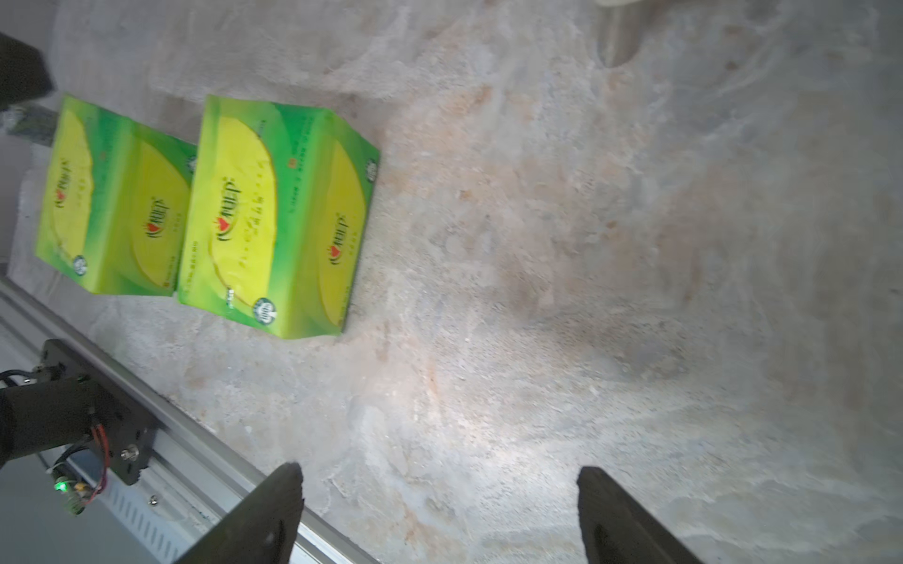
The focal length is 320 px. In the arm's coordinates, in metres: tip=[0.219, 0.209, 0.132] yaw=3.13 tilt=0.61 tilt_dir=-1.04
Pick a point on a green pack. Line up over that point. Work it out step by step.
Green pack: at (287, 167)
Where the gripper would land: (502, 389)
Offset right in the picture ≈ -0.123 m
Offset up in the picture ≈ 0.130 m
Picture right, in the arm's axes = (cos(yaw), sin(yaw)) = (cos(3.13), sin(3.13)) = (-1.000, 0.012)
Picture up, in the arm's axes = (-sin(yaw), cos(yaw)) = (-0.012, -1.000)
Move = offset right × picture right + offset up × picture up = -0.123 × (-1.000, 0.012) + 0.130 × (-0.012, -1.000) = (0.121, -0.131) m
Target = tip + move = (0.219, 0.209) + (0.121, -0.131) = (0.340, 0.078) m
Distance to move = √(0.121² + (-0.131)²) = 0.178 m
Lined up already (within 0.02 m)? 0.178 ≥ 0.02, so no
